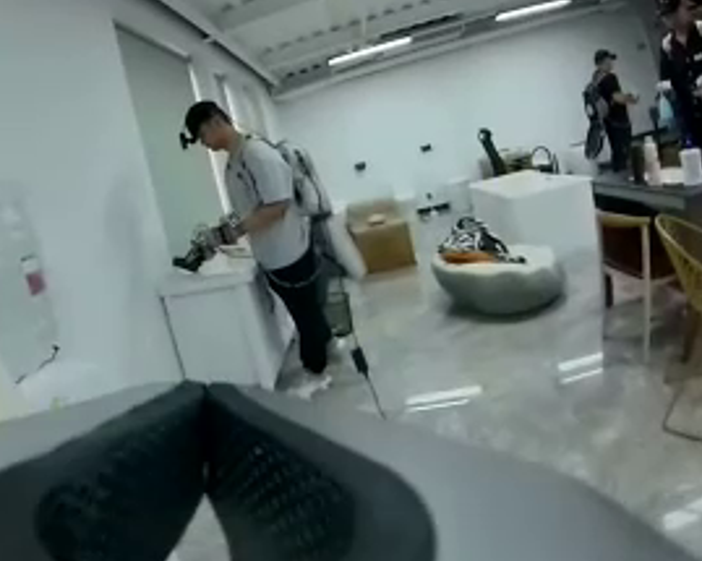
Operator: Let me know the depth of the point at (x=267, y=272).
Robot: Approximately 1.87 meters
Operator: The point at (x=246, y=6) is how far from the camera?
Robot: Approximately 2.89 meters
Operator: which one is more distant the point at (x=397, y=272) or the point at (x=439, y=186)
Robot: The point at (x=439, y=186)
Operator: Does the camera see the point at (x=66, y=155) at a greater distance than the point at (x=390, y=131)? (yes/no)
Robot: No
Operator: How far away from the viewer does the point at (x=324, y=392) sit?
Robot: Approximately 2.15 meters
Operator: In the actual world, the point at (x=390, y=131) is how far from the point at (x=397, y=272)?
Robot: Approximately 1.90 meters
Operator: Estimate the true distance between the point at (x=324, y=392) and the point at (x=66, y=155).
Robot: Approximately 1.73 meters
